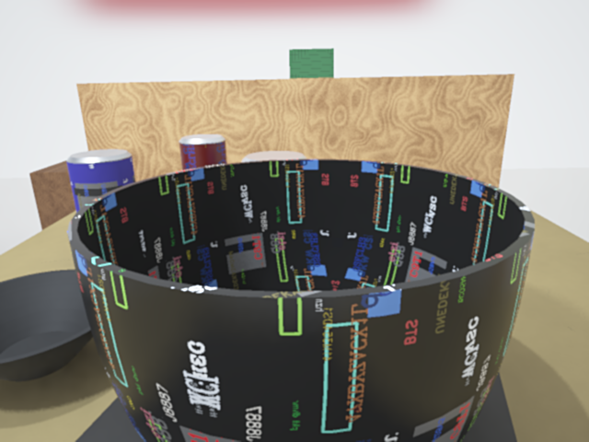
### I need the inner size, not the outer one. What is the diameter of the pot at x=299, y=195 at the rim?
9.1 in

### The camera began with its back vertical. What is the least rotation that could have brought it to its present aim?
19 deg

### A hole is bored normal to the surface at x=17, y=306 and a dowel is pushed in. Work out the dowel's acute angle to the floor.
44 deg

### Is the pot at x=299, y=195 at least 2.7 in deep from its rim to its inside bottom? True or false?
True

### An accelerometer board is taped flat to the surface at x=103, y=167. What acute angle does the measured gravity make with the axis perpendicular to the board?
90 deg

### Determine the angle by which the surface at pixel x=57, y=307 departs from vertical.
44 deg

